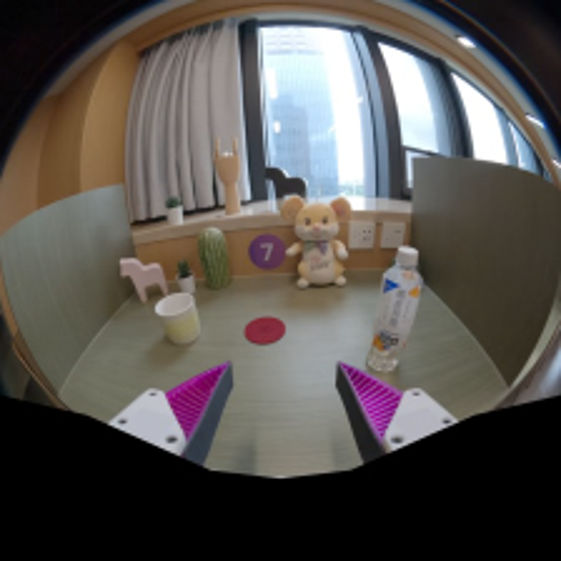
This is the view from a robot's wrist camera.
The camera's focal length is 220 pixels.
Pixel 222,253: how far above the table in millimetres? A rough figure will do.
It's 113 mm up.
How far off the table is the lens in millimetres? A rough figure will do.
It's 305 mm up.
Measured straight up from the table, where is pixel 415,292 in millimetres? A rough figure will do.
It's 161 mm up.
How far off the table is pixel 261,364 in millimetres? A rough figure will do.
It's 0 mm up.
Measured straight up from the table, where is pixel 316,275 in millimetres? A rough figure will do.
Its height is 41 mm.
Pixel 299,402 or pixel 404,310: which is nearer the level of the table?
Pixel 299,402 is lower.
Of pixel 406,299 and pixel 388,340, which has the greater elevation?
Pixel 406,299 is higher.
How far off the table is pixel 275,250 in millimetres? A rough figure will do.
Its height is 84 mm.
